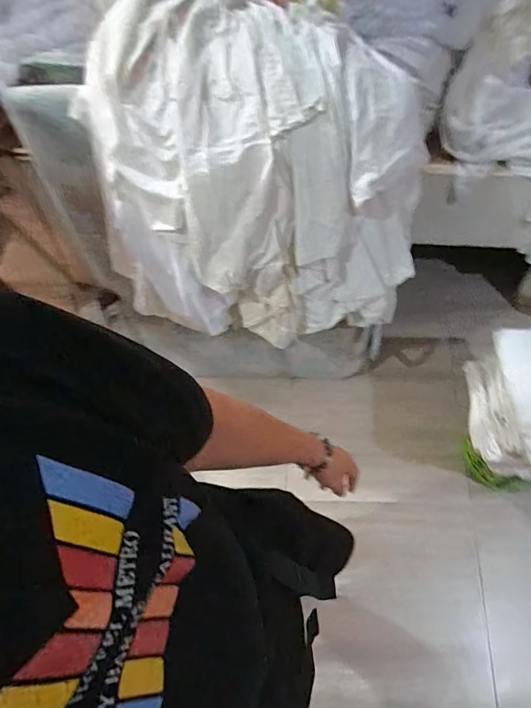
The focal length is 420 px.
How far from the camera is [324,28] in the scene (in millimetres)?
795

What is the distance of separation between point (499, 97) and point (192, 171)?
860 mm

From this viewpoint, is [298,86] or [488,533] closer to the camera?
[298,86]

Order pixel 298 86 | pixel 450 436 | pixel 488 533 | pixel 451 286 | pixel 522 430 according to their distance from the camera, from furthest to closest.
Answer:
pixel 451 286
pixel 450 436
pixel 488 533
pixel 522 430
pixel 298 86

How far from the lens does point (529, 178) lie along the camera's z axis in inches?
43.42

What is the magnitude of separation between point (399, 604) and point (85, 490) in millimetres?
1306

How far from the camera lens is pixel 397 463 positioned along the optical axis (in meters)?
1.359

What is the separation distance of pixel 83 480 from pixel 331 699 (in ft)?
4.261

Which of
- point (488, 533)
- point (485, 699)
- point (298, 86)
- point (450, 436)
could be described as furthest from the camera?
point (450, 436)

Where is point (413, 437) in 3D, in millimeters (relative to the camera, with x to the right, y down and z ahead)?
(527, 297, 1386)

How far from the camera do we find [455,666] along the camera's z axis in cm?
105.2

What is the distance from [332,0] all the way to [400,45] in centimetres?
25.1

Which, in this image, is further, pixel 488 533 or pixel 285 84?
pixel 488 533

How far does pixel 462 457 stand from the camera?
1.325 m

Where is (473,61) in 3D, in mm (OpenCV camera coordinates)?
(543, -747, 1057)

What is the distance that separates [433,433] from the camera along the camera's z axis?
1.388 metres

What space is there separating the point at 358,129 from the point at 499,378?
2.135 ft

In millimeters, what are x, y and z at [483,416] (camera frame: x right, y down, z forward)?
(560, 162, 986)

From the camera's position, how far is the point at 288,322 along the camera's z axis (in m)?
1.087

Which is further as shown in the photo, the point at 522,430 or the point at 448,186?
the point at 448,186

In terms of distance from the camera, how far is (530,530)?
3.898 ft

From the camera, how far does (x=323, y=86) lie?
750mm

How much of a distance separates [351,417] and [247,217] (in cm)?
85.9
